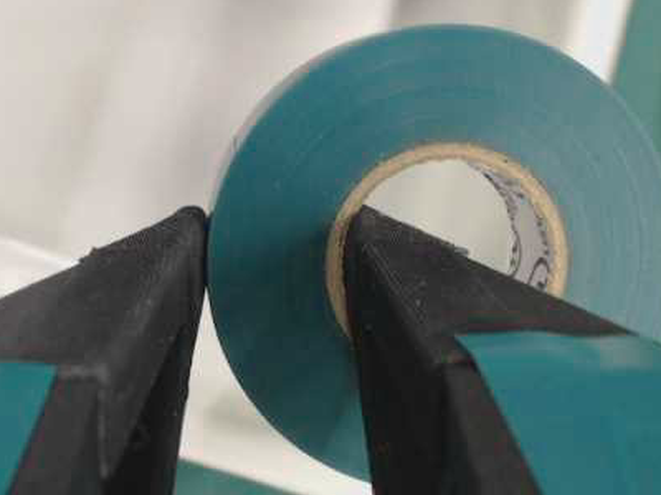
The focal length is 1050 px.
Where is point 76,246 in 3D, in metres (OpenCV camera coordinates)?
(-0.057, 0.000, 0.234)

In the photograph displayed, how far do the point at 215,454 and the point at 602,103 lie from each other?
0.10 meters

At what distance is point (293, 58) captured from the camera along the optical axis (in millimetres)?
237

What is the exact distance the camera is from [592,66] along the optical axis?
20.5 centimetres

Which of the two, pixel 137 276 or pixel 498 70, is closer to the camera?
pixel 137 276

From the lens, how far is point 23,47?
9.12 inches

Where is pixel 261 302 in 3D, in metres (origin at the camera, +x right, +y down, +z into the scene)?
(-0.009, 0.007, 0.139)

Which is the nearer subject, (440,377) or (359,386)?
(440,377)

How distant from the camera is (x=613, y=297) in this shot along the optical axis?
0.465 ft

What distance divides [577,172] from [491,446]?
73 mm

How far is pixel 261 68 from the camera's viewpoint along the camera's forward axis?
0.24 metres

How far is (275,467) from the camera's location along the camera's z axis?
20.3 cm

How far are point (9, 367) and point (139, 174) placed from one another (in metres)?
0.16

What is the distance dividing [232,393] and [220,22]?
0.274 ft

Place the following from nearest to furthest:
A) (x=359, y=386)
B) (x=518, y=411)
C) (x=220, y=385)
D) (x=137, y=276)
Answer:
(x=518, y=411) → (x=137, y=276) → (x=359, y=386) → (x=220, y=385)

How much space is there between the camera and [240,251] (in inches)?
5.39

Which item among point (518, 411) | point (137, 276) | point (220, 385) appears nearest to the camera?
point (518, 411)

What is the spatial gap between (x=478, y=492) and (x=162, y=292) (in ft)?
0.16

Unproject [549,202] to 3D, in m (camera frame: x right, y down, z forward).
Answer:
(0.028, -0.006, 0.139)

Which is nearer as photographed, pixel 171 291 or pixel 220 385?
pixel 171 291

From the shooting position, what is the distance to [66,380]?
7.8 cm

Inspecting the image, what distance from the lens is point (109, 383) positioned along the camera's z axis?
8.0 cm

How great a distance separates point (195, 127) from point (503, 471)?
175mm
